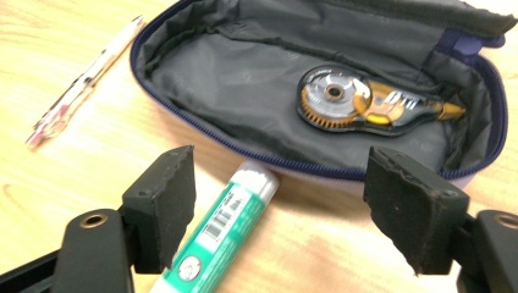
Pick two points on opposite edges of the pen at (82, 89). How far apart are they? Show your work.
Physical span ~ 14.3 cm
Opposite edges: (30, 148), (143, 23)
Span in the image = sqrt((143 - 30)**2 + (148 - 23)**2) = 169 px
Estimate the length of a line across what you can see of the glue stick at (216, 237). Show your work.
Physical span ~ 2.2 cm
Opposite edges: (200, 225), (236, 251)
Span in the image = sqrt((236 - 200)**2 + (251 - 225)**2) = 44 px
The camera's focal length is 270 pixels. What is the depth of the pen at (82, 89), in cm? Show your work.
Distance = focal length * physical span / span in the image = 270 * 14.3 / 169 = 22.8 cm
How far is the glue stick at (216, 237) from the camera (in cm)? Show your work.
Distance = focal length * physical span / span in the image = 270 * 2.2 / 44 = 13.5 cm
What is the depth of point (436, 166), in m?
0.152
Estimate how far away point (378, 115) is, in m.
0.161
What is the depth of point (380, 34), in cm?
18.0
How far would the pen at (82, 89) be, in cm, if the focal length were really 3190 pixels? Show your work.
Distance = focal length * physical span / span in the image = 3190 * 14.3 / 169 = 269.9 cm
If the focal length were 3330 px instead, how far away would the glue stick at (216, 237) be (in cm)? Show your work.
Distance = focal length * physical span / span in the image = 3330 * 2.2 / 44 = 166.5 cm
